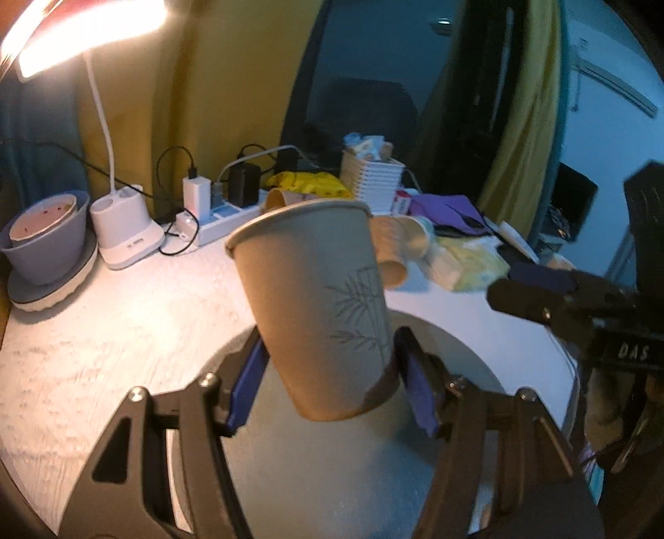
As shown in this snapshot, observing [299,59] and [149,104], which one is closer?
[149,104]

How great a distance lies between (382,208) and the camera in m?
0.515

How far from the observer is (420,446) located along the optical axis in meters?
0.162

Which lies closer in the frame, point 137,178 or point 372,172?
point 137,178

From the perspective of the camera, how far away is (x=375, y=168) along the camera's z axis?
44.8 centimetres

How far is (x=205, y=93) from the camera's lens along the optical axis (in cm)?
26.9

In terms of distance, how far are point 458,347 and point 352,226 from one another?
9.50 inches

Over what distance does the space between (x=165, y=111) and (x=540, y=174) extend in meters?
1.279

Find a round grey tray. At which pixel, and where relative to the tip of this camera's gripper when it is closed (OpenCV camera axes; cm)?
(457, 353), offset (14.4, 6.2, 12.2)

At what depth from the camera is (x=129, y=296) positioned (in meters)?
0.226

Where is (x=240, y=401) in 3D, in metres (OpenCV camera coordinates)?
(-0.030, 0.045, 0.074)

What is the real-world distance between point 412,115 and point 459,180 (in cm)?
39.7

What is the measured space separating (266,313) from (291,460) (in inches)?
5.10

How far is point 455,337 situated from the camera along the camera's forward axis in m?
0.272

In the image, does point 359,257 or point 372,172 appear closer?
point 359,257

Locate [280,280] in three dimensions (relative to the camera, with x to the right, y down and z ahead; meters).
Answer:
(-0.018, 0.004, 0.092)

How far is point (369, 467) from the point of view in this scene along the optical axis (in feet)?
0.478

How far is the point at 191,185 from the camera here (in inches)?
12.17

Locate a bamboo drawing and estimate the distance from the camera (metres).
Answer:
(357, 299), 0.094 metres
